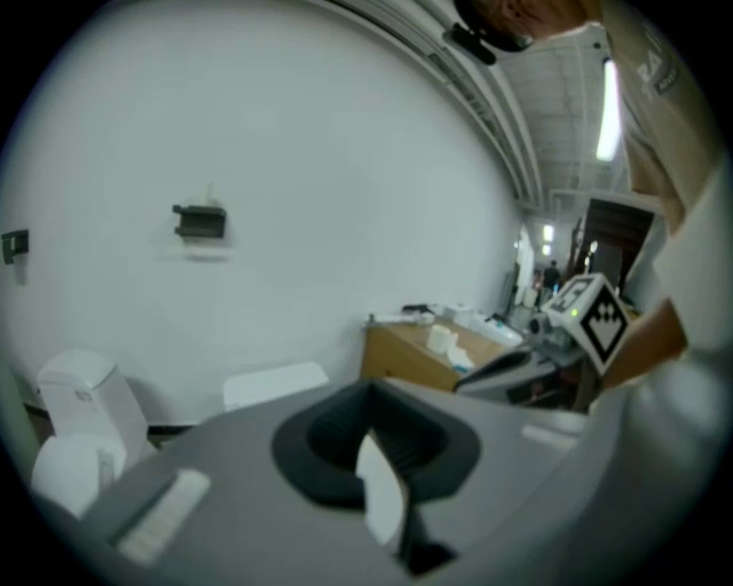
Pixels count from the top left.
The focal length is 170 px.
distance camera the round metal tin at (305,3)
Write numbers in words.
can't see any round metal tin
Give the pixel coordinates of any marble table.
not visible
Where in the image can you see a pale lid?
(275,383)
